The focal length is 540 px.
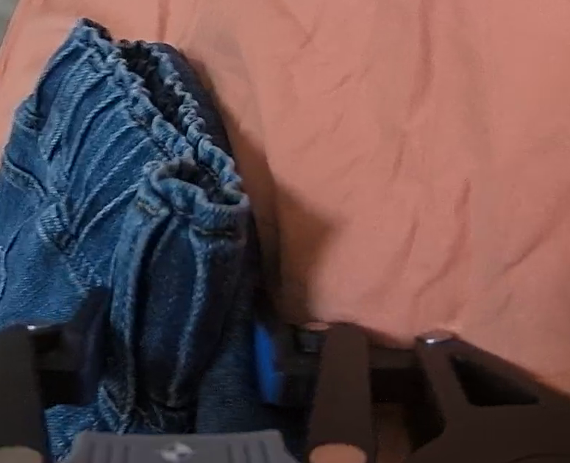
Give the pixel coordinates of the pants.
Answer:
[105, 205]

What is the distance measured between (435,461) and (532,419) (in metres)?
0.018

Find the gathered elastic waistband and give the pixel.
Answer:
(179, 124)

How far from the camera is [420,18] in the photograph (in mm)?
136

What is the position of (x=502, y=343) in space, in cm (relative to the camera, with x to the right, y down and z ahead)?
(4.6, 2.4, 10.6)

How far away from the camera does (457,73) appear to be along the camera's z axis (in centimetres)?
12.6

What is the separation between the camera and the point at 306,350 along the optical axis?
0.101 m

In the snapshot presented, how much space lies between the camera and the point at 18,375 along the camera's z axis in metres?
0.073

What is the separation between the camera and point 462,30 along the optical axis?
12.6cm

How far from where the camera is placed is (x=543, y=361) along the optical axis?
0.098m

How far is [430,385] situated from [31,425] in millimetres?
58

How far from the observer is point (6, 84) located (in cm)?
58.9

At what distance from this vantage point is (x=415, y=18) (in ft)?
0.452

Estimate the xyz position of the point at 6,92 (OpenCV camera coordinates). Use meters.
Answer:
(-0.327, -0.162, 0.575)
